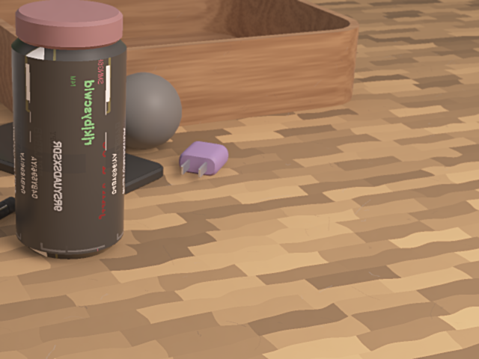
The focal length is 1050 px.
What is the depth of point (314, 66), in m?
0.882
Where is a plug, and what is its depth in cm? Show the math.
Pixel: (203, 158)
Opposite edges: (180, 156), (224, 163)
Size in pixels = sqrt((224 - 180)^2 + (163 - 156)^2) = 45 px
Physical size: about 3.2 cm
Depth = focal length * physical size / size in pixels = 1050 * 3.2 / 45 = 74.7 cm
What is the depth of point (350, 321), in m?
0.558
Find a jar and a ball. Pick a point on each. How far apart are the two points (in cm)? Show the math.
Jar: pixel (69, 127), depth: about 57.1 cm
Ball: pixel (150, 111), depth: about 74.9 cm
Offset across the image: about 3.6 cm
Depth offset = 74.9 - 57.1 = 17.8 cm
Distance = sqrt(offset across the image^2 + depth offset^2) = sqrt(3.6^2 + 17.8^2) = 18.2 cm
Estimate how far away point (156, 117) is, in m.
0.751
